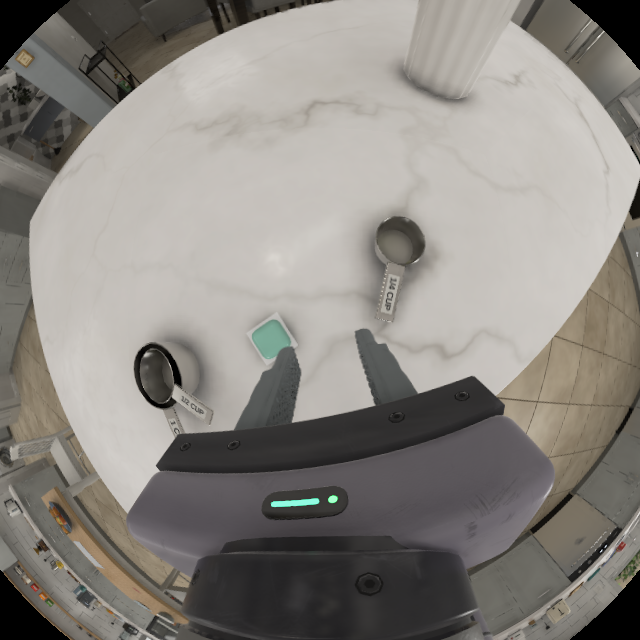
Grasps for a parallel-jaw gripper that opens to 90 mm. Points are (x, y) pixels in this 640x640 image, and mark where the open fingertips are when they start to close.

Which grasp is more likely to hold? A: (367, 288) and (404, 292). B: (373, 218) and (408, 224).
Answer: A

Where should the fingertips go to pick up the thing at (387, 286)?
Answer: [[369, 259], [421, 267]]

